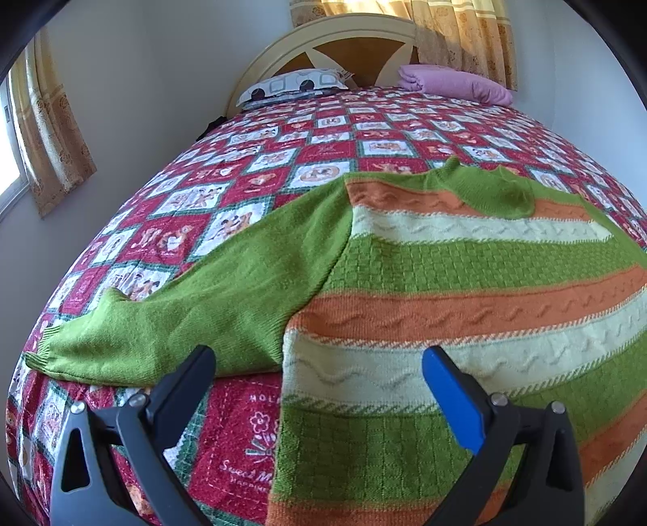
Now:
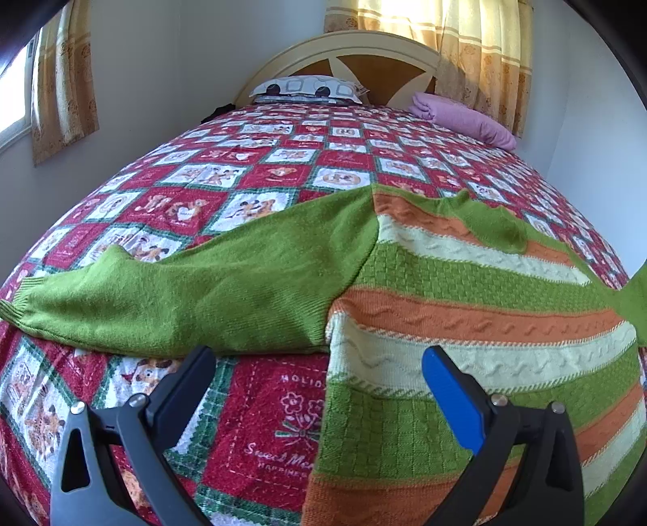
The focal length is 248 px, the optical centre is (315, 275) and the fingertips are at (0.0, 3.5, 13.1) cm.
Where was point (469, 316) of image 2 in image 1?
[462, 307]
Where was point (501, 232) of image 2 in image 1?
[500, 196]
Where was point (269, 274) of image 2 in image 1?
[234, 296]
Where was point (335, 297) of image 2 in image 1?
[295, 312]
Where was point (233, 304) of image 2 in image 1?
[199, 332]
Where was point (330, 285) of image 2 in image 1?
[292, 298]
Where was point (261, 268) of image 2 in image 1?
[230, 290]
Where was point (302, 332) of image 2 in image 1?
[262, 352]
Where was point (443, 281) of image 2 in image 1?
[430, 268]
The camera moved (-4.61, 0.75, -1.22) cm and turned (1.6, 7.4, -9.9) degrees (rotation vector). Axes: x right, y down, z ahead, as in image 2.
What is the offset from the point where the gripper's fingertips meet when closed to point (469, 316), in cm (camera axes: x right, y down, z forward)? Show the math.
Same point in image 1: (462, 307)
Lens distortion: too large to triangulate
Depth ≈ 15.9 cm
Right of the camera ≈ 11.6 cm
Down from the camera ≈ 3.1 cm
From the fingertips = (right, down, depth) - fingertips = (11.6, 3.1, 15.9) - (0.0, 3.5, 13.1) = (11.6, -0.4, 2.8) cm
If I closed now, would that point be between the fingertips? no
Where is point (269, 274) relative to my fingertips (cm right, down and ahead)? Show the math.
Same point in image 1: (234, 296)
Lens distortion: small
Without the rotation = (234, 296) rotated by (-1.6, -7.4, 9.9) degrees = (193, 286)
Shift in x = 193 - 269 = -76 px
Pixels from centre = 193 - 315 = -122 px
Depth = (focal length * move right - pixels from centre * move ahead) / shift = (248 * (-4.61) - (-122) * (-1.22)) / (-76) = (-1143.28 - 148.84) / (-76) = -1292.12 / (-76) = 17.0 cm
Right of the camera = (x - centre x) * depth / focal length = (269 - 315) * 17.0 / 248 = -3.2 cm
Down from the camera = (y - centre y) * depth / focal length = (274 - 275) * 17.0 / 248 = -0.1 cm
From the fingertips = (right, down, depth) - fingertips = (-3.2, -0.1, 17.0) - (0.0, 3.5, 13.1) = (-3.2, -3.6, 3.9) cm
If I closed now, would that point be between the fingertips? no
